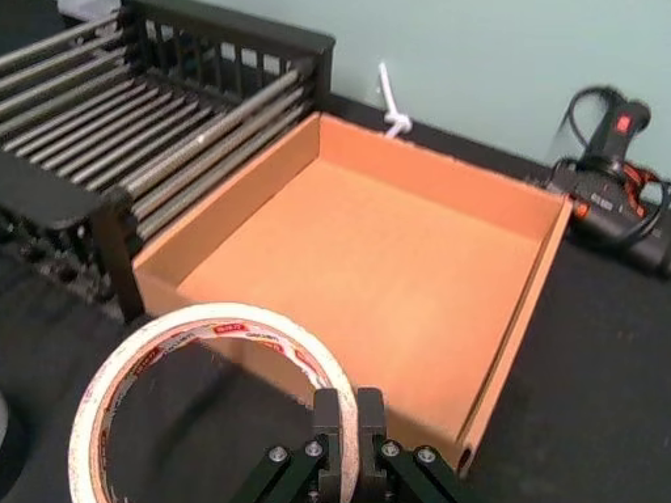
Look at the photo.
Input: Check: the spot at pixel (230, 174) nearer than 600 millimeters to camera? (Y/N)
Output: Y.
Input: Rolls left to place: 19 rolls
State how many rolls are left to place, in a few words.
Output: 19 rolls
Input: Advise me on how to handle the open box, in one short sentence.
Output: Grip one of its side walls gently so that it doesn't bend or tip.
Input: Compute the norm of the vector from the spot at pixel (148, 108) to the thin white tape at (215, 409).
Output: About 301 millimeters.
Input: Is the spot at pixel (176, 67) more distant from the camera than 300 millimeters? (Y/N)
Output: Y.
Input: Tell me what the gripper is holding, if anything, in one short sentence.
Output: The gripper is holding a roll of tape by its rim.
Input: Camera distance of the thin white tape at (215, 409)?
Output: About 265 millimeters.
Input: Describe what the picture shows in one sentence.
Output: A gripper holds a roll of tape near an open, empty orange-brown box on a dark surface, with a black rack of metal rods to the left and a black device with orange accents to the right.
